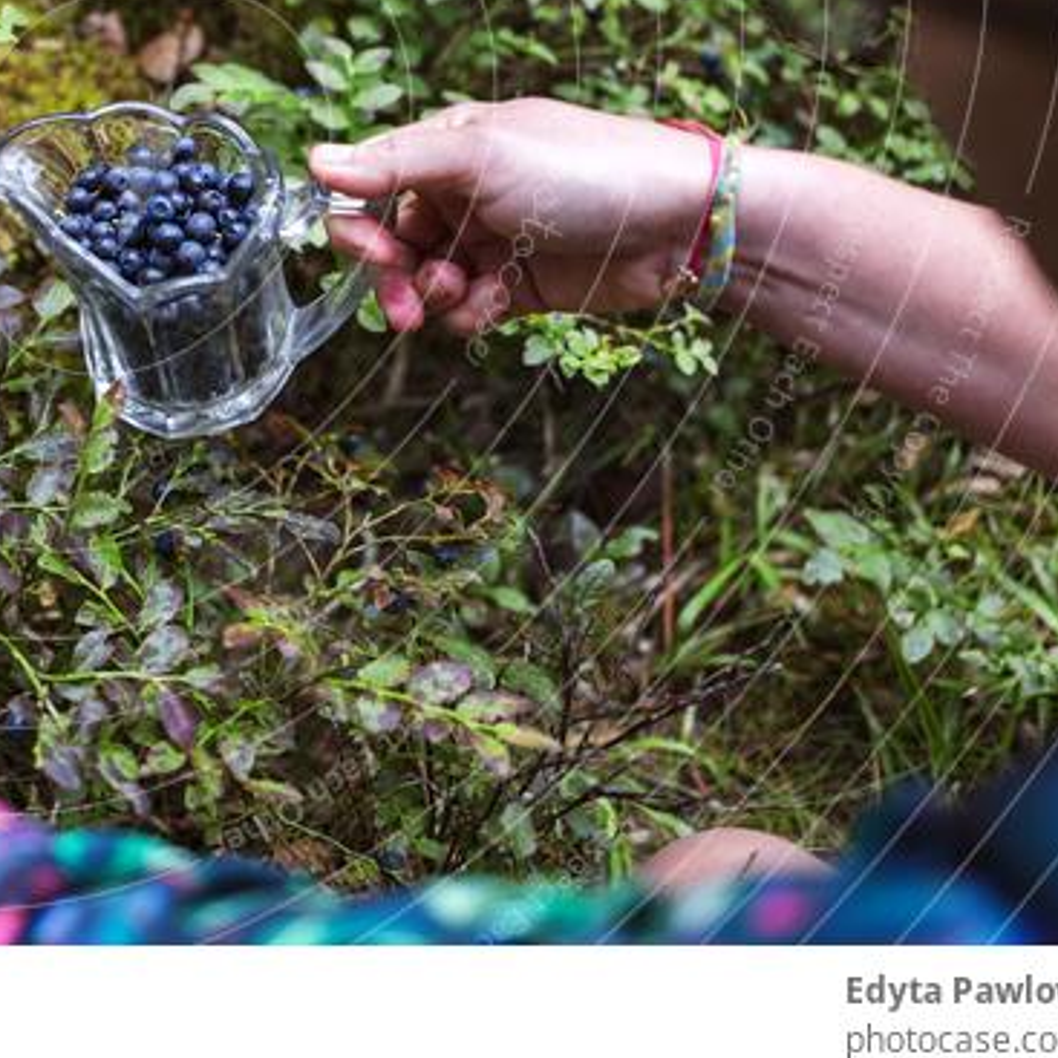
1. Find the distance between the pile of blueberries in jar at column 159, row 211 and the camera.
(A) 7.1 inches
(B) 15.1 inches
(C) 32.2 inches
C
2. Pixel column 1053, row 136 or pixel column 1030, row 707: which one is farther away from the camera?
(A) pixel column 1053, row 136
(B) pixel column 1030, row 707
B
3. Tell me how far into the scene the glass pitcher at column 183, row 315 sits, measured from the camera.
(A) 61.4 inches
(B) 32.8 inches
B
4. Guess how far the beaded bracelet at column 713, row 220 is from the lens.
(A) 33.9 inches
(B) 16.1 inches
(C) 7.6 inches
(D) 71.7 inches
A
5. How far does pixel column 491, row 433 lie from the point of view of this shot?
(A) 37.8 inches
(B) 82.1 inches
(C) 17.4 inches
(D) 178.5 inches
A
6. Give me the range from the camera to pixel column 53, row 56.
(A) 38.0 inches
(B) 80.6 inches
A
